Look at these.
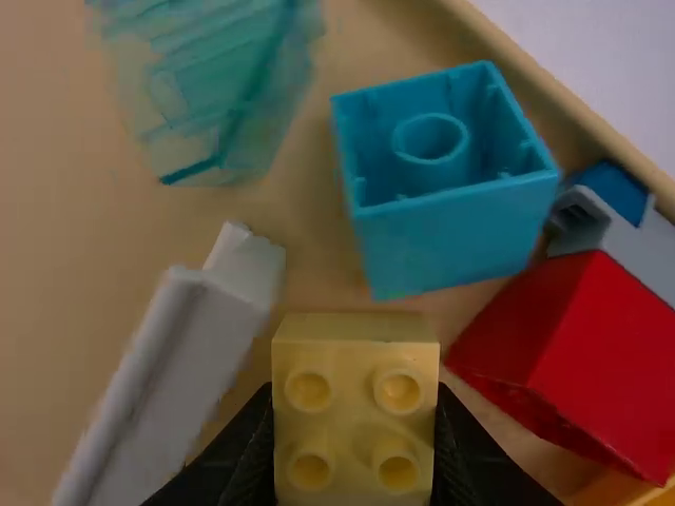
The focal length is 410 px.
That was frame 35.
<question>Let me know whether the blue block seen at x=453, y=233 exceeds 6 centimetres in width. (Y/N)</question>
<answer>N</answer>
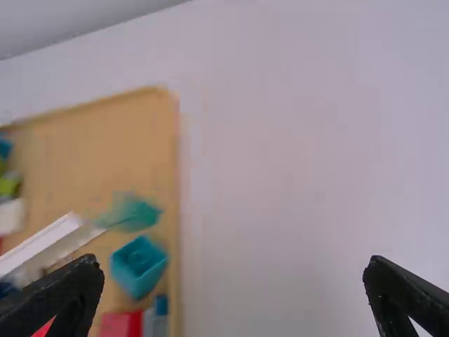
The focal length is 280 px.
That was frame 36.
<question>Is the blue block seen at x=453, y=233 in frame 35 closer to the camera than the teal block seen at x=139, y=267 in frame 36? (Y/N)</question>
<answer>Y</answer>
